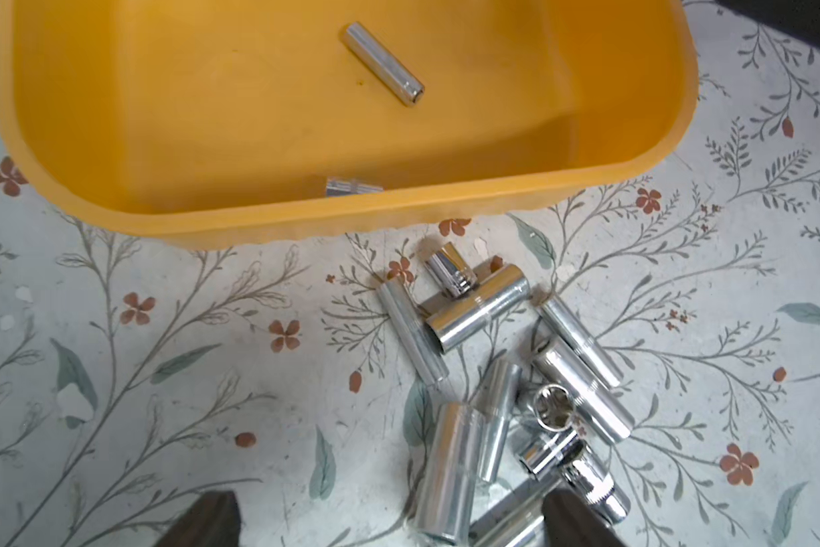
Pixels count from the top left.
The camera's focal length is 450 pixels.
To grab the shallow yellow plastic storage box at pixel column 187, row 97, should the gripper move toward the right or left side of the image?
left

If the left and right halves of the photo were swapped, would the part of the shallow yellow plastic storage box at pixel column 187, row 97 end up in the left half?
no

